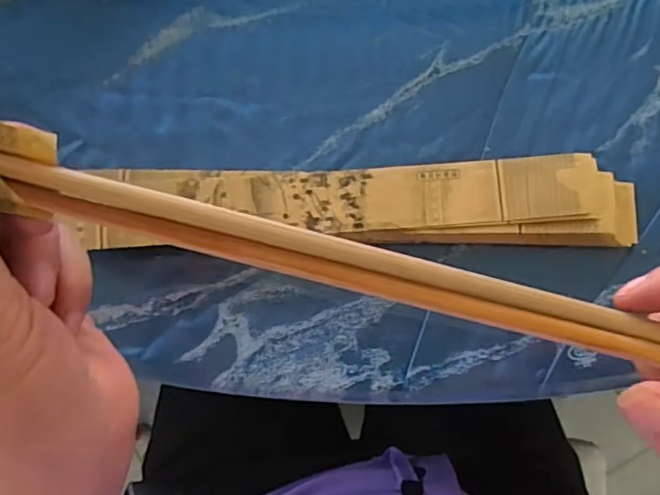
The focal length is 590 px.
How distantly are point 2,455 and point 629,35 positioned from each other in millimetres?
337

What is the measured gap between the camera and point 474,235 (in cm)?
28.2

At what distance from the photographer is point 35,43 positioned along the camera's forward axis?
0.332m

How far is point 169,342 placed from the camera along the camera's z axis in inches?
11.65

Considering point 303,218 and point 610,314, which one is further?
point 303,218

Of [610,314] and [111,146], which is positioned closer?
[610,314]

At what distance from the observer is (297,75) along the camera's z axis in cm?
31.7

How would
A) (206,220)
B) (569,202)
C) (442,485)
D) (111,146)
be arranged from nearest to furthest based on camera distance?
(206,220) < (569,202) < (111,146) < (442,485)

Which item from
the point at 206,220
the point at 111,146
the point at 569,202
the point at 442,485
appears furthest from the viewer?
the point at 442,485

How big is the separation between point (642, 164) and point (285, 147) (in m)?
0.183

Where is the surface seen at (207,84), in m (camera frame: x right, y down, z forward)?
(-0.063, -0.085, 0.319)

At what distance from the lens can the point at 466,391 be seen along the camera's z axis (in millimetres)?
285

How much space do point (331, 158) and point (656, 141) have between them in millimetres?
167

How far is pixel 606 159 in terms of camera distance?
0.978 ft

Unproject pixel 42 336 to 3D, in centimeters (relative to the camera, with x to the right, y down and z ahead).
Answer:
(-8.7, 2.7, 18.4)

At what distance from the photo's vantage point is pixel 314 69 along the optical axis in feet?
1.041

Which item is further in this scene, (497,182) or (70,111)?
(70,111)

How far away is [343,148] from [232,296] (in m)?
0.094

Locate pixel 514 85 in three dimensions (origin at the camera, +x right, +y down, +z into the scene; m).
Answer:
(0.097, -0.084, 0.308)

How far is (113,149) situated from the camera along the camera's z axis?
31.8 cm

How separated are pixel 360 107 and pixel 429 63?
4.4 cm

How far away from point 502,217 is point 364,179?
0.068 meters

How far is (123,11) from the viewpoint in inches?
12.94
